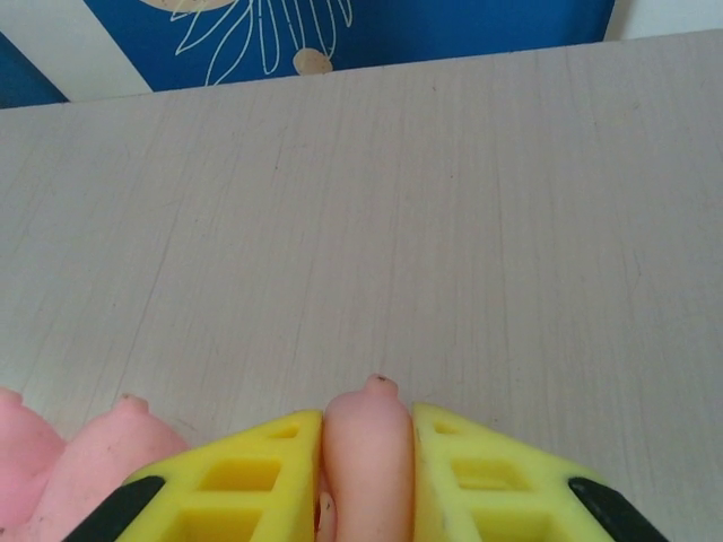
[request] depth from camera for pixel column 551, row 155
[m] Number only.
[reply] 0.137
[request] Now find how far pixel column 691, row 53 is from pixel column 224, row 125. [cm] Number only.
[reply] 16.7
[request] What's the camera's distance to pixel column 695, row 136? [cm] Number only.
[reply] 13.0
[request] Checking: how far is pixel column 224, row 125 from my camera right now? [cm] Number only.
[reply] 17.7
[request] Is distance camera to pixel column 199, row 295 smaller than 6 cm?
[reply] No
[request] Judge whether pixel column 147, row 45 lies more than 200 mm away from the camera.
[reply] Yes
